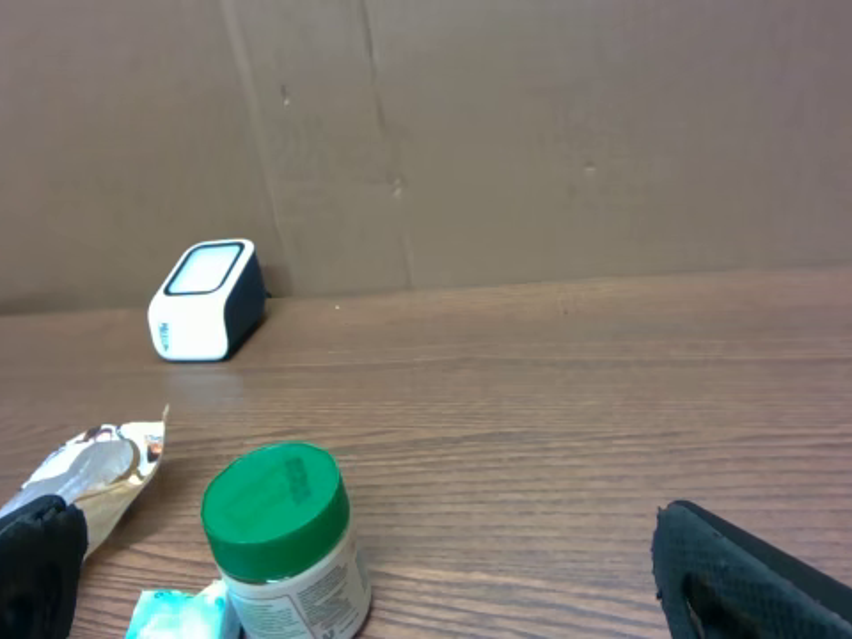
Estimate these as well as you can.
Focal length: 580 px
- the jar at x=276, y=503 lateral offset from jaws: Left: 4.7 cm
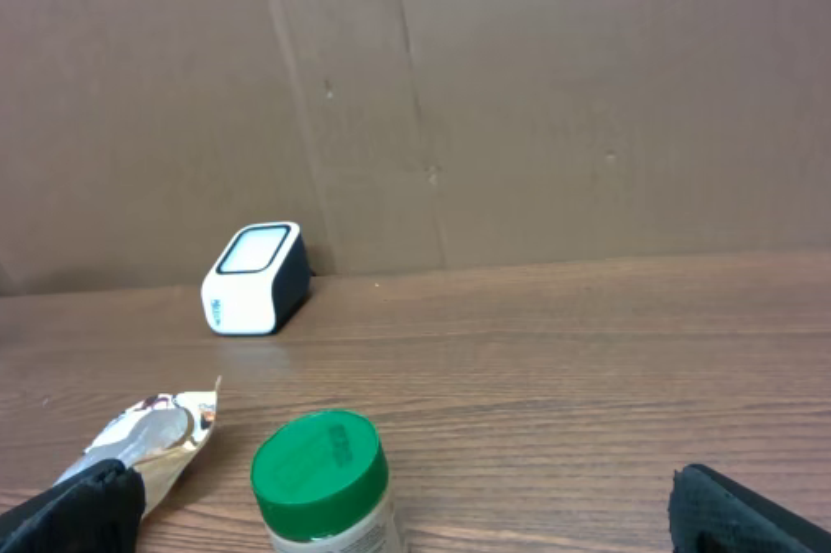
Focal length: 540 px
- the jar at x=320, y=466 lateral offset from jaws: Left: 4.7 cm
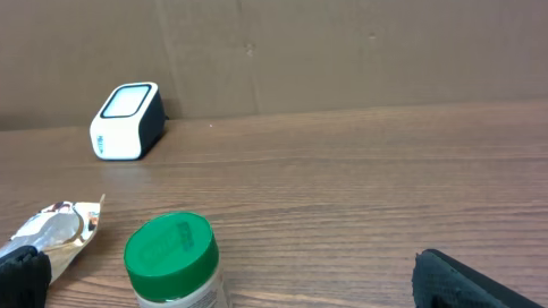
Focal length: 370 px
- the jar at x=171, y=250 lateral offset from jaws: Left: 4.7 cm
